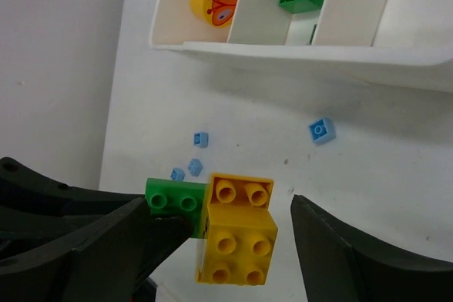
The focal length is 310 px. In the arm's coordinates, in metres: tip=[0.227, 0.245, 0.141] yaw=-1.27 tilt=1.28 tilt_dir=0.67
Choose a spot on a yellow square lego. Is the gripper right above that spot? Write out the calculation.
Yellow square lego: pixel (239, 234)
Where the gripper would land: (219, 203)
Offset right in the image ≈ 0.015 m
Offset up in the image ≈ -0.015 m
Image right, in the arm's axes = (cos(yaw), sin(yaw)) = (cos(-1.27), sin(-1.27)) = (0.296, -0.955)
Image up, in the arm's axes = (-sin(yaw), cos(yaw)) = (0.955, 0.296)
Move = offset right × image right + offset up × image up = 0.015 × (0.296, -0.955) + (-0.015) × (0.955, 0.296) = (-0.010, -0.019) m
New position = tip + move = (0.227, 0.245) + (-0.010, -0.019) = (0.217, 0.226) m
Distance to move = √((-0.010)² + (-0.019)²) = 0.021 m
Lined up (within 0.02 m)? 0.021 ≥ 0.02, so no
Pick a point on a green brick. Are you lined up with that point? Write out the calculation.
Green brick: pixel (168, 196)
Where the gripper would land: (219, 203)
Offset right in the image ≈ -0.029 m
Offset up in the image ≈ 0.006 m
Image right, in the arm's axes = (cos(yaw), sin(yaw)) = (cos(-1.27), sin(-1.27)) = (0.296, -0.955)
Image up, in the arm's axes = (-sin(yaw), cos(yaw)) = (0.955, 0.296)
Move = offset right × image right + offset up × image up = -0.029 × (0.296, -0.955) + 0.006 × (0.955, 0.296) = (-0.003, 0.029) m
New position = tip + move = (0.227, 0.245) + (-0.003, 0.029) = (0.224, 0.274) m
Distance to move = √((-0.003)² + 0.029²) = 0.029 m
Lined up (within 0.02 m)? 0.029 ≥ 0.02, so no
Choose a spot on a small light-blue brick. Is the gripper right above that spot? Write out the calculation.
Small light-blue brick: pixel (322, 129)
Where the gripper would land: (219, 203)
Offset right in the image ≈ -0.008 m, after correcting for the viewing angle (in raw pixels, the point is right of the landing spot)
Offset up in the image ≈ 0.064 m
Image right, in the arm's axes = (cos(yaw), sin(yaw)) = (cos(-1.27), sin(-1.27)) = (0.296, -0.955)
Image up, in the arm's axes = (-sin(yaw), cos(yaw)) = (0.955, 0.296)
Move = offset right × image right + offset up × image up = -0.008 × (0.296, -0.955) + 0.064 × (0.955, 0.296) = (0.059, 0.027) m
New position = tip + move = (0.227, 0.245) + (0.059, 0.027) = (0.286, 0.272) m
Distance to move = √(0.059² + 0.027²) = 0.065 m
Lined up (within 0.02 m)? 0.065 ≥ 0.02, so no
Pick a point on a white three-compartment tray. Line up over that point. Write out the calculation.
White three-compartment tray: pixel (397, 31)
Where the gripper would land: (219, 203)
Offset right in the image ≈ 0.053 m
Offset up in the image ≈ 0.118 m
Image right, in the arm's axes = (cos(yaw), sin(yaw)) = (cos(-1.27), sin(-1.27)) = (0.296, -0.955)
Image up, in the arm's axes = (-sin(yaw), cos(yaw)) = (0.955, 0.296)
Move = offset right × image right + offset up × image up = 0.053 × (0.296, -0.955) + 0.118 × (0.955, 0.296) = (0.128, -0.016) m
New position = tip + move = (0.227, 0.245) + (0.128, -0.016) = (0.355, 0.229) m
Distance to move = √(0.128² + (-0.016)²) = 0.129 m
Lined up before moving (within 0.02 m)? 0.129 ≥ 0.02, so no
